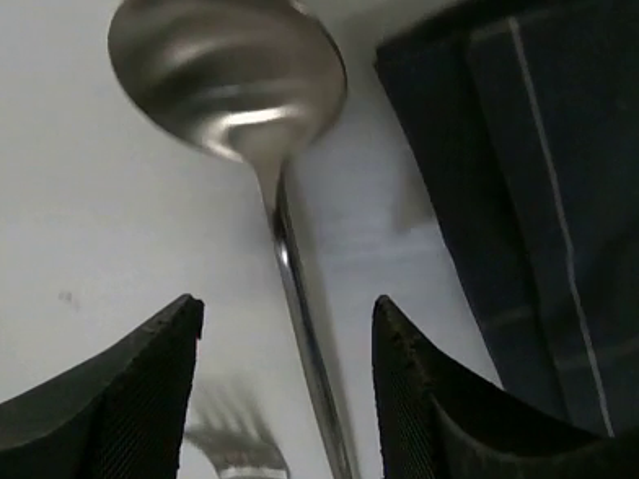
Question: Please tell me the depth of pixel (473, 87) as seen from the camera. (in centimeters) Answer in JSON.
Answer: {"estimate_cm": 12.9}

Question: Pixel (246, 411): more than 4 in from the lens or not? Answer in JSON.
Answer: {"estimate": true}

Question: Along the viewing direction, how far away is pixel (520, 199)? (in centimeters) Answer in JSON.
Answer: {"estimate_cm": 14.3}

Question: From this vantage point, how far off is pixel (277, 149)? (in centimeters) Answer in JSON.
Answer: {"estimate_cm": 14.9}

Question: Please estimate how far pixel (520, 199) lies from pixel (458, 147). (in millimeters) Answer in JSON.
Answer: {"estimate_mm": 19}

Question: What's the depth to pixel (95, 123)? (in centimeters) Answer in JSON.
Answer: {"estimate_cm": 16.3}

